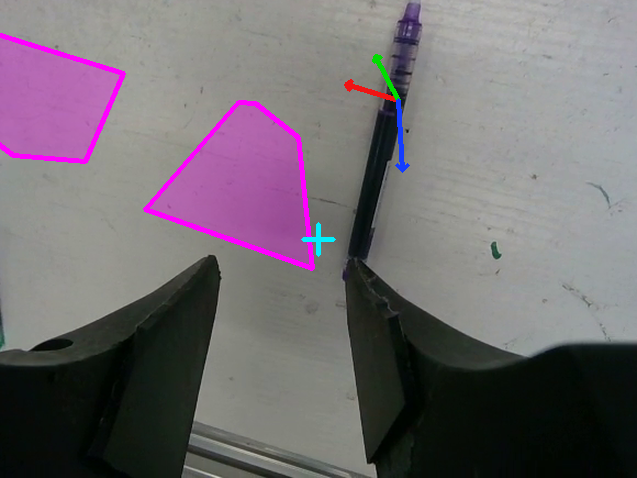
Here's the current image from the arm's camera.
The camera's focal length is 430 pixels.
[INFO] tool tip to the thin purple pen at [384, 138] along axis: 5 centimetres
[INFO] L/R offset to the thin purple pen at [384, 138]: right 4 centimetres
